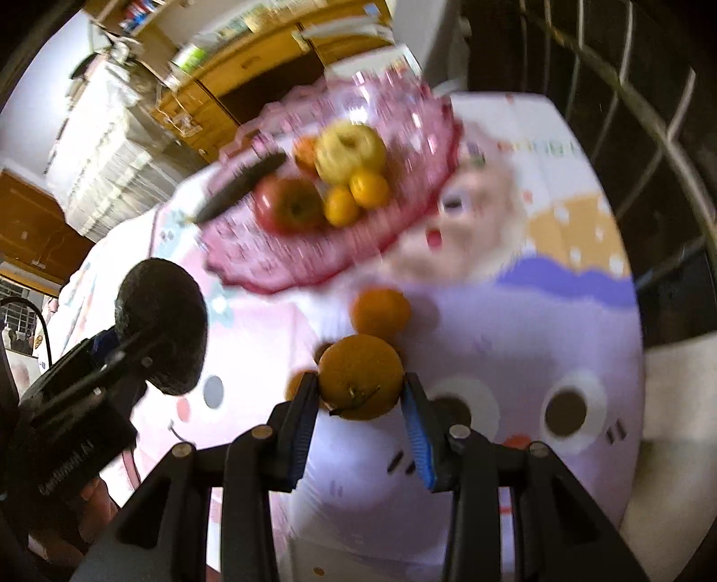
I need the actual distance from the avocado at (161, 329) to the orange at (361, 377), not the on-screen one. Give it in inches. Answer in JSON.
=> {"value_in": 3.4}
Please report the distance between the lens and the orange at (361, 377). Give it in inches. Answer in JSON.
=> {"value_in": 4.3}
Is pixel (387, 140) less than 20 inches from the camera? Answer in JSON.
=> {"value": true}
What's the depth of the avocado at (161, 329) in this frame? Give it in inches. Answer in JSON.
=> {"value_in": 3.6}
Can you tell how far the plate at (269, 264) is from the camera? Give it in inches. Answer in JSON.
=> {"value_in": 9.0}
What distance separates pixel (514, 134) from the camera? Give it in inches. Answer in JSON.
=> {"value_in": 8.9}
